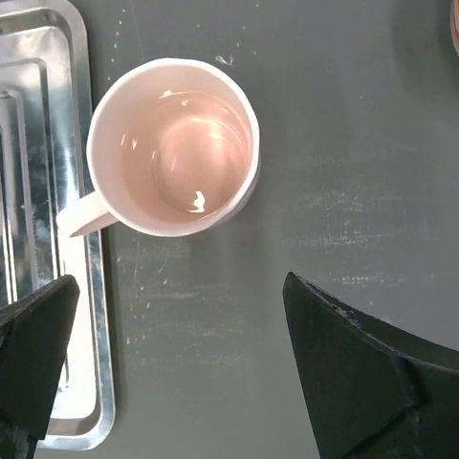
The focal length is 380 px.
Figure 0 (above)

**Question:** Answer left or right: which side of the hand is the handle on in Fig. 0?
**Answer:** left

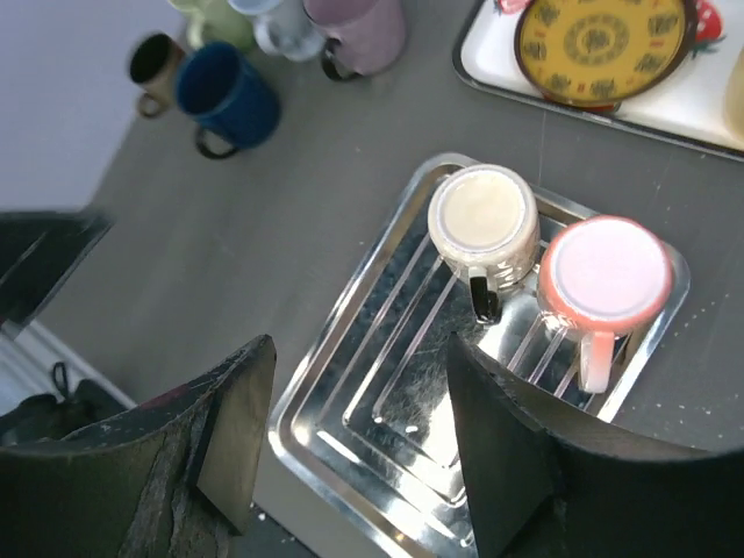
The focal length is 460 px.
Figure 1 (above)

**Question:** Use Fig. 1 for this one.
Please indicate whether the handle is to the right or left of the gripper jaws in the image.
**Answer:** right

